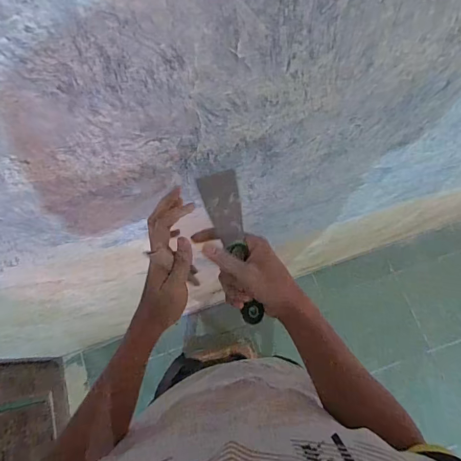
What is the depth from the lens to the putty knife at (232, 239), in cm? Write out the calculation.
Edge pixels: (214, 173), (252, 324)
Real span parallel to the image plane ≈ 19.8 cm
Span in the image = √((252 − 214)² + (324 − 173)²) = 156 px
Focal length ≈ 390 px
Distance from the camera = focal length × real span ÷ span in the image = 390 × 19.8 ÷ 156 = 49.5 cm
